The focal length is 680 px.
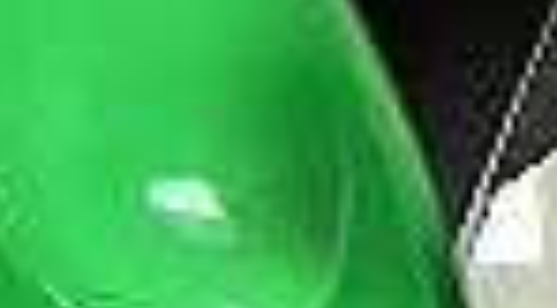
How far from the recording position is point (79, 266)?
0.174 meters

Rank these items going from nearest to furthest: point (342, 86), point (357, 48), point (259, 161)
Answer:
point (357, 48), point (342, 86), point (259, 161)

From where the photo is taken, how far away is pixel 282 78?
136 mm

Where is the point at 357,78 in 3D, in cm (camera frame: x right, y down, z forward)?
(1.1, -1.1, 9.5)

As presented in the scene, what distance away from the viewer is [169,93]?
149 mm

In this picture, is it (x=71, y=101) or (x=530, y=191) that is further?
(x=530, y=191)

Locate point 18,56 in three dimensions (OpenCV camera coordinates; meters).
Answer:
(-0.062, -0.023, 0.158)

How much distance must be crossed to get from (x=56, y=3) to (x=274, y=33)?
5.3 centimetres

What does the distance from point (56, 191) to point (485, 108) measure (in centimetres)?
29.3

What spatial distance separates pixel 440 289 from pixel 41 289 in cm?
11.8

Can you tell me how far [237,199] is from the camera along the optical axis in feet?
0.499

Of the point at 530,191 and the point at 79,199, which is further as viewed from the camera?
the point at 530,191

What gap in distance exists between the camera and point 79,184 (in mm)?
166

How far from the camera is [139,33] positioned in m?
0.146

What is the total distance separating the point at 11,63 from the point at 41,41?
0.011m

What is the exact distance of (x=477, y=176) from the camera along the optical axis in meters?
0.404

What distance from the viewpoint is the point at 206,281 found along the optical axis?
162 millimetres

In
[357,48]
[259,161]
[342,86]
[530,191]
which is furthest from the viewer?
[530,191]

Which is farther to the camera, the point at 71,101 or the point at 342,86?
the point at 71,101

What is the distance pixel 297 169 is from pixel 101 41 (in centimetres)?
5.2

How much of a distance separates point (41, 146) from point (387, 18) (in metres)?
0.289

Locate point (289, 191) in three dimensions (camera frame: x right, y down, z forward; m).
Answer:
(0.002, 0.008, 0.146)

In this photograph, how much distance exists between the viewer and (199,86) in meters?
0.146
